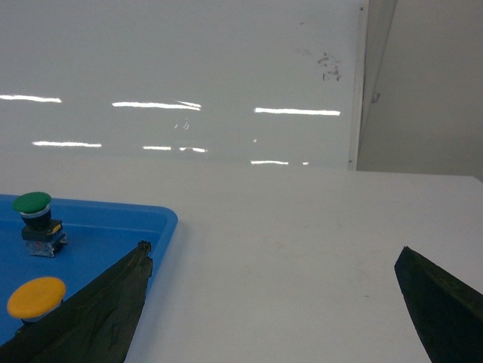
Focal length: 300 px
the yellow button at pixel (x=38, y=296) alignment move from the tool axis (cm) = left by 17 / down by 12
the green button at pixel (x=32, y=202) horizontal side vs hand = left
the green button at pixel (x=32, y=202) forward distance from tips along the gripper's pointing direction (cm) = 21
fingertip approach distance the yellow button at pixel (x=38, y=296) (cm) = 9
